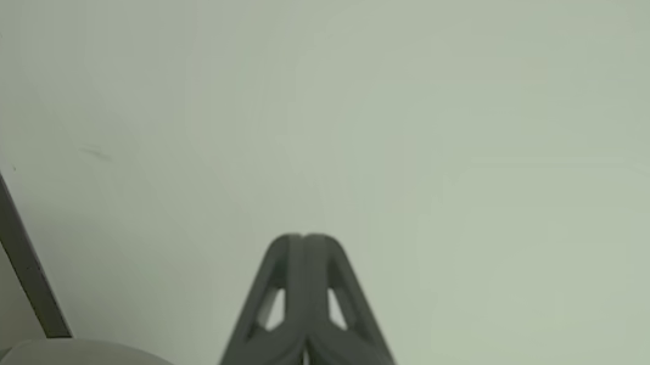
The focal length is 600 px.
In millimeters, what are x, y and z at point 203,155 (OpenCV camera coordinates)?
(-168, -37, 829)

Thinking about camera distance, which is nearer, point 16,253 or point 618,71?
point 618,71

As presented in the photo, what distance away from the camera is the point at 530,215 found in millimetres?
873

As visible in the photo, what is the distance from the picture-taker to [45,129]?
80.6 centimetres

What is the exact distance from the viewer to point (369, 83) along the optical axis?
77.0cm

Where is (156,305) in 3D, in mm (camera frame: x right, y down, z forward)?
(-281, 208, 997)

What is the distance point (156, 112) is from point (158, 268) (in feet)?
0.922

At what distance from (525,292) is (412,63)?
0.435m

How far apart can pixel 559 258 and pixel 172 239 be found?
1.943 ft

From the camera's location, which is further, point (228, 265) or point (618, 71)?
point (228, 265)

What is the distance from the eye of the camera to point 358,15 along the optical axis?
721mm

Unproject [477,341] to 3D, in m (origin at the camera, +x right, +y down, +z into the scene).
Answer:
(0.261, 0.272, 1.025)

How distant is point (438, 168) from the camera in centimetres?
83.9

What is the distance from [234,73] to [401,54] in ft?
0.701

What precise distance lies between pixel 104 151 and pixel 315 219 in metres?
0.318

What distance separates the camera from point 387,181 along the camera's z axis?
2.797ft

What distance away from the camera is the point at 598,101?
773 millimetres

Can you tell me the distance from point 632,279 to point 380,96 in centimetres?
50.8

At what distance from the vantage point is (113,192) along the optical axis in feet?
2.839

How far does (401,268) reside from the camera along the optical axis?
36.95 inches
